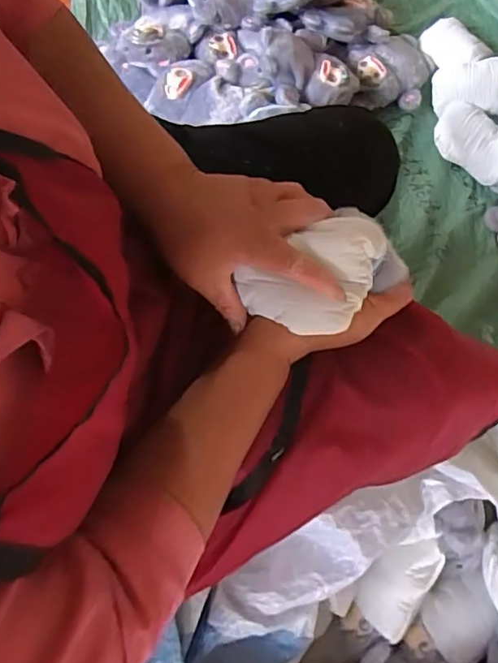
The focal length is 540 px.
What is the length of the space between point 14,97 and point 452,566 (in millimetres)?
786

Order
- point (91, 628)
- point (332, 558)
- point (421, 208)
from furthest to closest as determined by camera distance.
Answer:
point (421, 208) > point (332, 558) > point (91, 628)

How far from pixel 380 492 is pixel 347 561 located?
0.257 feet

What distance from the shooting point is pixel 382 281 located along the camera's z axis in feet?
1.403

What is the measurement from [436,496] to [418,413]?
0.311 m

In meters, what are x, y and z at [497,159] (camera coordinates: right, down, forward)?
(0.436, -0.303, 0.858)

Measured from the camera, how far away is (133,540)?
15.03 inches

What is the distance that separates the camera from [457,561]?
80.0cm

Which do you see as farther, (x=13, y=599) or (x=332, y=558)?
(x=332, y=558)

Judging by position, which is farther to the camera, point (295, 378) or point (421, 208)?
point (421, 208)

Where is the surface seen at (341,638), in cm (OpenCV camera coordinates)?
(13.4, 38.2, 82.9)

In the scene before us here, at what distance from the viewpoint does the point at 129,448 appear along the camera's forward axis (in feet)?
1.366

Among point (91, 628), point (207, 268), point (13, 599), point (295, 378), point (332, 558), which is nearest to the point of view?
point (13, 599)

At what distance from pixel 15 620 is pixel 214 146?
39.2cm

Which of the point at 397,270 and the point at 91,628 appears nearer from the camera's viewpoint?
the point at 91,628

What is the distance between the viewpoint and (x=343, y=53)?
90.4 cm

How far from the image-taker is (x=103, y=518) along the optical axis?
1.274ft

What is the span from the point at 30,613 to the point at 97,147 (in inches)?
10.06

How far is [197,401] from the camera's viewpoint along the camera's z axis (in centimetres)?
42.4

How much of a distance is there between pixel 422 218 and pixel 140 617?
2.454 ft

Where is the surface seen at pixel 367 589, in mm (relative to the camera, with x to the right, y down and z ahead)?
(162, 309, 781)

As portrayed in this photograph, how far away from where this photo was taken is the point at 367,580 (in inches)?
30.65

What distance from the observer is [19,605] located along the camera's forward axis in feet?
1.006
